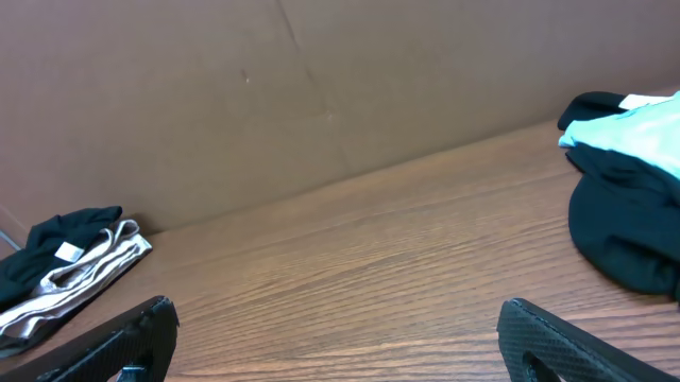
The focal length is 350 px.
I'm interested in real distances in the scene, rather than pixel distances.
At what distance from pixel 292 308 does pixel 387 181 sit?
278mm

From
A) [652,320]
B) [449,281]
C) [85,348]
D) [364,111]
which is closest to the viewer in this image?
[85,348]

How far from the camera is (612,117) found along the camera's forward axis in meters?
0.461

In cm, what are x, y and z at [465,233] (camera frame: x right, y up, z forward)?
(14.8, -5.1, 39.3)

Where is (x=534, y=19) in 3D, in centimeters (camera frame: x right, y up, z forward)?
(28.4, 24.4, 49.0)

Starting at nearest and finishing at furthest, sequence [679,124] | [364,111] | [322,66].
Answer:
[679,124], [322,66], [364,111]

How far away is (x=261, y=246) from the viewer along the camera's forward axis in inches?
21.43

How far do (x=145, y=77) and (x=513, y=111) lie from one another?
2.026ft

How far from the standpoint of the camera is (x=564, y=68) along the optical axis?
1.711 feet

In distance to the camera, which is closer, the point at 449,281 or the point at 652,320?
the point at 652,320

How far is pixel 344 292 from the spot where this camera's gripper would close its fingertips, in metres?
0.299

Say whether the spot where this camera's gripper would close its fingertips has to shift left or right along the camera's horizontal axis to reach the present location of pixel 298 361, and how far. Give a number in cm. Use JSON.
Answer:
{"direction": "left", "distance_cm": 3.6}

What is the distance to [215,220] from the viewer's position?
0.721m

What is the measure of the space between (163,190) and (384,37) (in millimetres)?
526

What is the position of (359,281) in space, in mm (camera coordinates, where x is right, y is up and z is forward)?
(26, -104, 390)

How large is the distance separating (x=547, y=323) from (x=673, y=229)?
0.307 metres

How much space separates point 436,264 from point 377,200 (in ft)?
0.616

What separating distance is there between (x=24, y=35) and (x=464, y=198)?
73.5 cm

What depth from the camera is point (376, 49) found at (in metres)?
0.525

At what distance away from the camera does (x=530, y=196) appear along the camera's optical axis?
1.341 feet

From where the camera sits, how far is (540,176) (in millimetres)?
435

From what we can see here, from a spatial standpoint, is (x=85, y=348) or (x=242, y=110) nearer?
(x=85, y=348)

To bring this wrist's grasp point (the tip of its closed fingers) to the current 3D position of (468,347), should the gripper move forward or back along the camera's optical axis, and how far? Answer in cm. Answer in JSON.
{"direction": "forward", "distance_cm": 17.8}

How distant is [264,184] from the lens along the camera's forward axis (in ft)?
2.218

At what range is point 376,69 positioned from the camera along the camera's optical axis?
542 millimetres

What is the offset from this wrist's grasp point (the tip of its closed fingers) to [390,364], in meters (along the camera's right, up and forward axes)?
(0.045, -0.111, 0.191)

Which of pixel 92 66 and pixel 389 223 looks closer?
pixel 389 223
